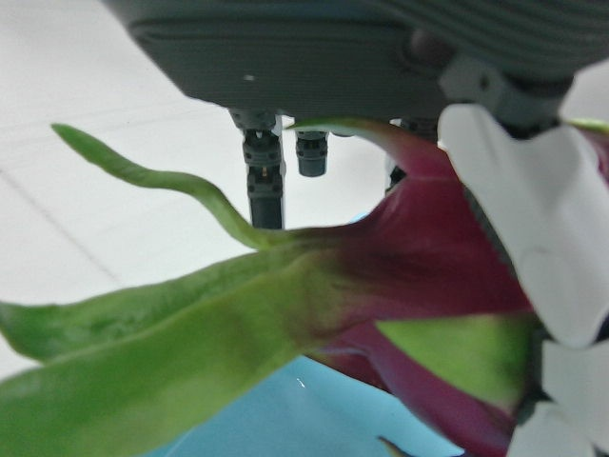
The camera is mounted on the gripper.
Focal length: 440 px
farther of pixel [145, 424] and the fruit at [428, 247]: The fruit at [428, 247].
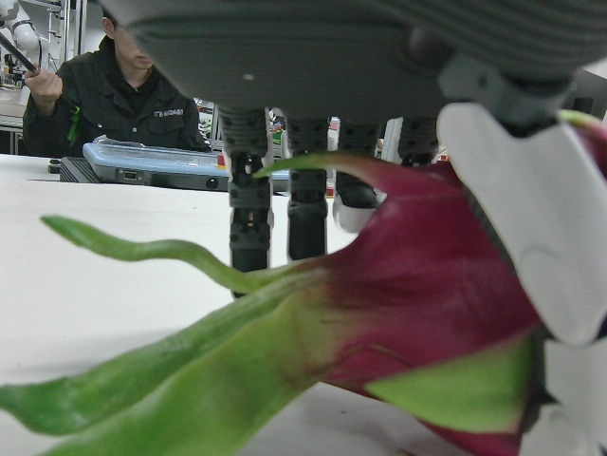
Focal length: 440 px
farther of pixel [28, 430] and pixel [156, 339]: Pixel [156, 339].
